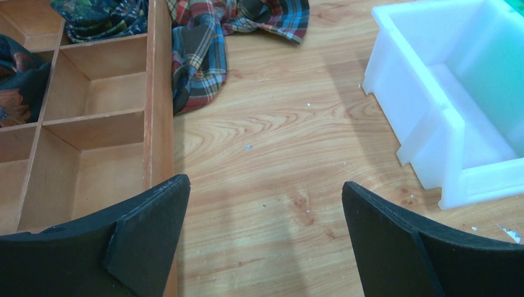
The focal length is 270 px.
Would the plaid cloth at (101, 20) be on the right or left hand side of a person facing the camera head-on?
right

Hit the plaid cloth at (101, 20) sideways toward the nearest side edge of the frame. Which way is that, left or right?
left

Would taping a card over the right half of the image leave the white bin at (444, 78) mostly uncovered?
no

